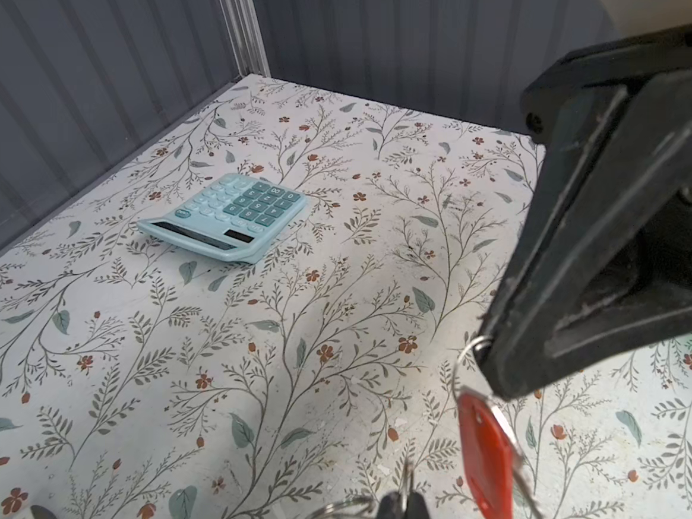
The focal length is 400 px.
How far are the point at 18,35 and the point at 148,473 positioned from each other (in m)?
0.468

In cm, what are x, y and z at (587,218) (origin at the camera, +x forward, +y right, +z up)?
(8.9, 5.8, 0.9)

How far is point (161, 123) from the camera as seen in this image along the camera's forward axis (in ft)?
2.233

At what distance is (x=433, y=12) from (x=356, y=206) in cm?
30.2

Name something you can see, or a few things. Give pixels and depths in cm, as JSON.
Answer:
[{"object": "pale blue calculator", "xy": [225, 217], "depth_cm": 46.8}]

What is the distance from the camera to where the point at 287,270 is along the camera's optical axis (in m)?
0.440

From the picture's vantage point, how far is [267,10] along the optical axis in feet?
2.378

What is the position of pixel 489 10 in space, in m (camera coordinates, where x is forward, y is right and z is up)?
(0.540, 0.197, 0.313)

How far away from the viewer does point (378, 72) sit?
0.688 meters

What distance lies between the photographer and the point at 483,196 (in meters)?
0.482

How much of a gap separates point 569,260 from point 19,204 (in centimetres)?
63.6

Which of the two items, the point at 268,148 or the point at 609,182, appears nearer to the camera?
the point at 609,182

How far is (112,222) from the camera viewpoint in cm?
52.1

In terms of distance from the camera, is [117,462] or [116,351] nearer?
[117,462]

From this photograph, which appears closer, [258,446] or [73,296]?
[258,446]

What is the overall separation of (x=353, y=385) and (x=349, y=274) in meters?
0.119

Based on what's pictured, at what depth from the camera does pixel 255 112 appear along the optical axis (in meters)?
0.663

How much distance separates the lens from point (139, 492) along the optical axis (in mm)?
310
